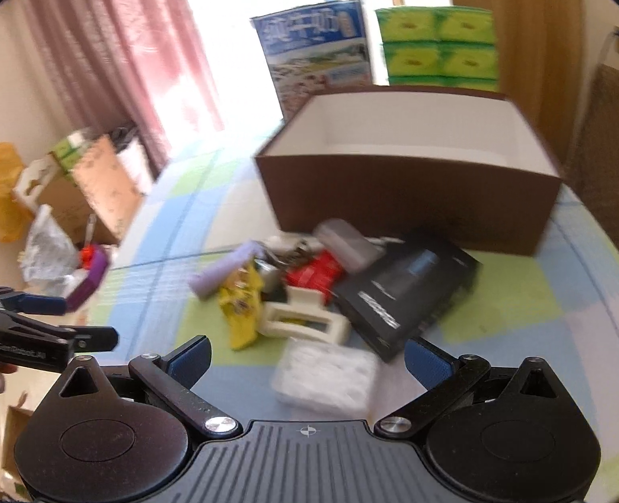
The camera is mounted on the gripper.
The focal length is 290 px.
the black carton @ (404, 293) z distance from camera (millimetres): 254
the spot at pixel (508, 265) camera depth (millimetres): 295
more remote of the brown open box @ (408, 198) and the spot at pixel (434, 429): brown open box @ (408, 198)
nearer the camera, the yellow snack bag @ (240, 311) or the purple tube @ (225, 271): yellow snack bag
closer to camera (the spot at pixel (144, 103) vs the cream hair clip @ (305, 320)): cream hair clip @ (305, 320)
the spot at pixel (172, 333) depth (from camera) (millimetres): 332
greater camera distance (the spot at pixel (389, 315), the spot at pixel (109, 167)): spot at pixel (109, 167)
